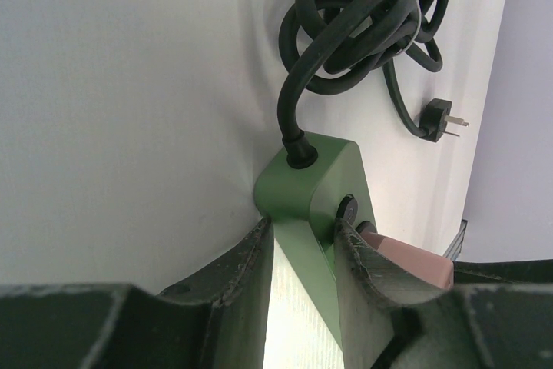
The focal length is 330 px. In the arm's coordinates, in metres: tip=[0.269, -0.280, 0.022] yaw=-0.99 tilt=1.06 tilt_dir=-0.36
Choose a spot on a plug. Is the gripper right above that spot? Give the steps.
Plug: at (435, 115)
Where the gripper would land: (276, 216)
Error right in the image ≈ 0.203 m
Error up in the image ≈ 0.026 m
Image right, in the arm's axes = (cos(yaw), sin(yaw)) = (cos(-0.99), sin(-0.99)) = (0.549, -0.836)
Image up, in the arm's axes = (-sin(yaw), cos(yaw)) = (0.836, 0.549)
Move = error right * image right + error up * image up = 0.203 * (0.549, -0.836) + 0.026 * (0.836, 0.549) = (0.133, -0.155) m
Target = tip + move = (0.269, -0.280) + (0.133, -0.155) = (0.402, -0.435) m
Distance to move = sqrt(0.133^2 + (-0.155)^2) = 0.204 m
Lined up (within 0.02 m)? 0.204 >= 0.02, so no
